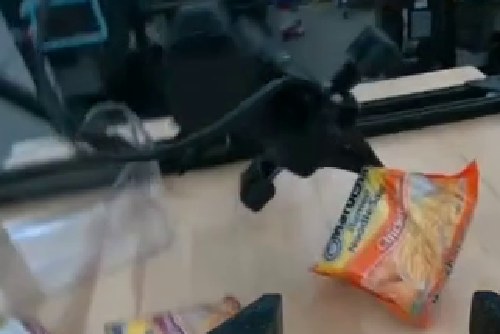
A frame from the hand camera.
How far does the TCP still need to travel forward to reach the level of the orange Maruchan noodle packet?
Around 274 mm forward.
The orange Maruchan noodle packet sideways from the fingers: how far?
42 mm to the right.
